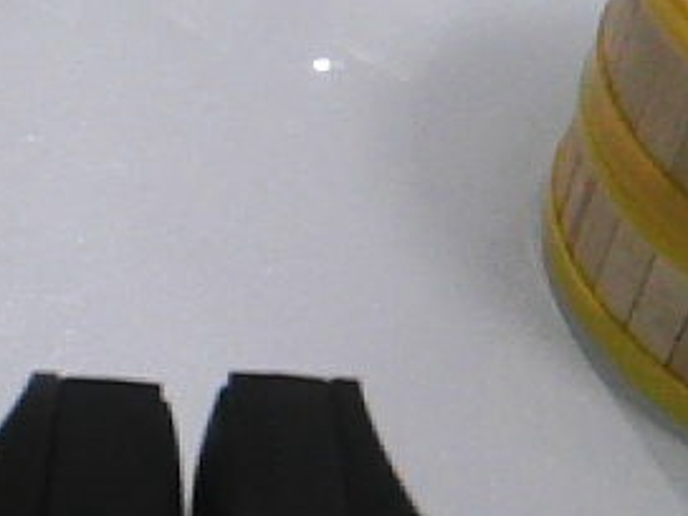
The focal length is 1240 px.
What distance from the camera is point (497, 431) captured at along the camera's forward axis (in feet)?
1.337

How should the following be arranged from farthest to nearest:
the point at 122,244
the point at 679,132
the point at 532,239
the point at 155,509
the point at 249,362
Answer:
1. the point at 532,239
2. the point at 122,244
3. the point at 249,362
4. the point at 679,132
5. the point at 155,509

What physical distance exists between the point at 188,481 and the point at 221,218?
10.5cm

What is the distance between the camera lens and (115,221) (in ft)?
1.483

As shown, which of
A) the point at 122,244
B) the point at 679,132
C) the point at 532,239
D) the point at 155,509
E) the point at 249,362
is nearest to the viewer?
the point at 155,509

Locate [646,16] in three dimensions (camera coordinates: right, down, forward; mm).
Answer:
(90, -73, 383)

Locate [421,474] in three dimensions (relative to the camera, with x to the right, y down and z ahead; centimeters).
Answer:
(2.3, 6.6, 39.2)

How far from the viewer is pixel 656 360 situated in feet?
1.360

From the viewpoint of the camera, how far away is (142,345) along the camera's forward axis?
413 millimetres

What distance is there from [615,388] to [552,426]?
2.9 cm

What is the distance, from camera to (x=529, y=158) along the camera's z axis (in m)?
0.507

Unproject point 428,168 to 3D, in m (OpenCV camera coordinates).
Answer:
(0.033, -0.036, 0.496)

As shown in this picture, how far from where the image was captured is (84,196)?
0.460 meters

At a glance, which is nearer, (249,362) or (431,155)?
(249,362)

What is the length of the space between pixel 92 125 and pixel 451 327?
0.166m

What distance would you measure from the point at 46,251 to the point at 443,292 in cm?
14.3

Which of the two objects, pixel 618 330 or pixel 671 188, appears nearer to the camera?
pixel 671 188

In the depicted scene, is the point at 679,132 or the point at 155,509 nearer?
the point at 155,509

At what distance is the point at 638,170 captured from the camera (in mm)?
395

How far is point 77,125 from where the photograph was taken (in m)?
0.488

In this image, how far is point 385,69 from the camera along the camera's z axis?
53.9 centimetres

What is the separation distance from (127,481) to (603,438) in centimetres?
33.0

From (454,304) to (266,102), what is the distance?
127mm
